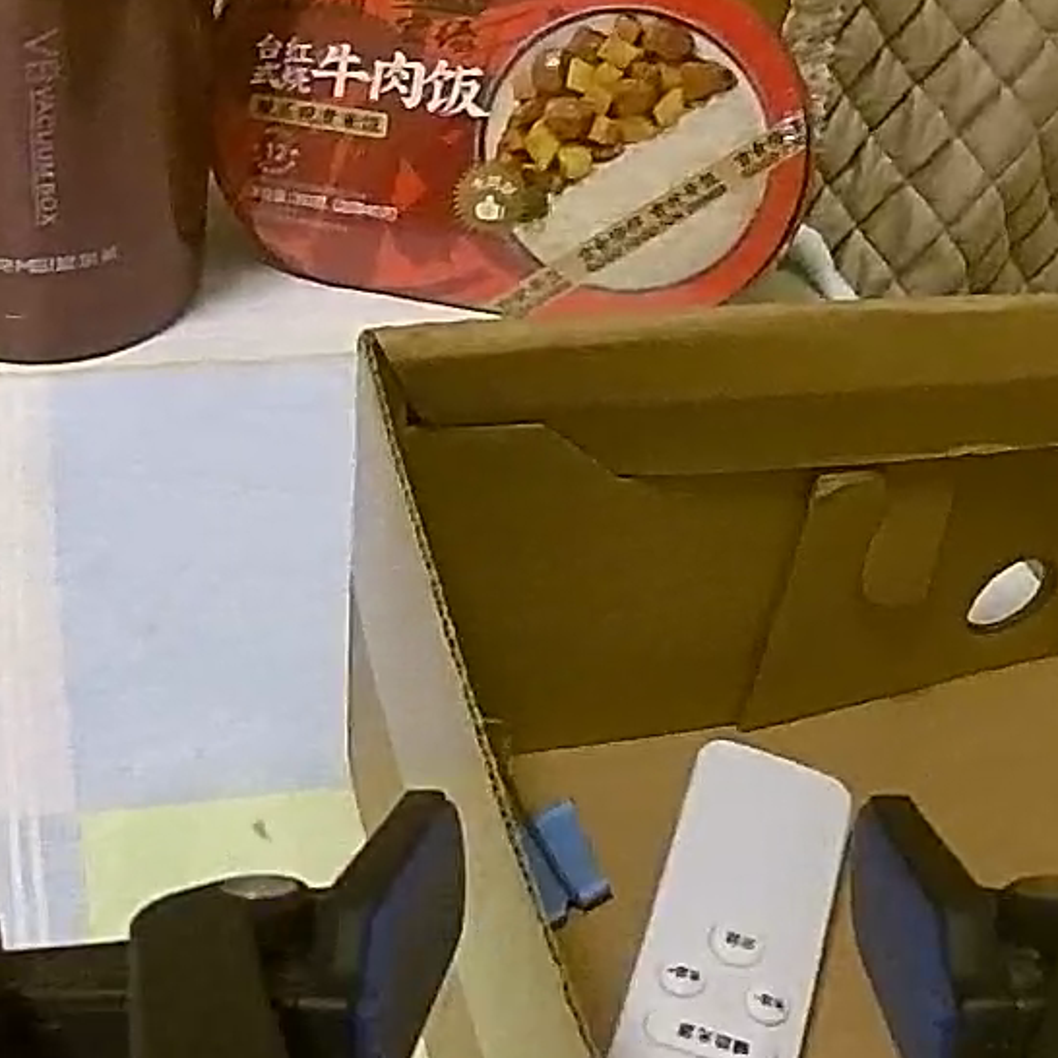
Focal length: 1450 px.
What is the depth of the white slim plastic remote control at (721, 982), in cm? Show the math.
True size ≈ 4.0 cm
Opposite edges: (631, 962), (814, 1004)
Size in the image = √((814 − 631)² + (1004 − 962)²) = 188 px
Distance from the camera = focal length × true size ÷ size in the image = 1450 × 4.0 ÷ 188 = 30.9 cm
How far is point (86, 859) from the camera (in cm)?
30.6
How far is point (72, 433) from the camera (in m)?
0.415
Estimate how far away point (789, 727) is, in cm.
37.8
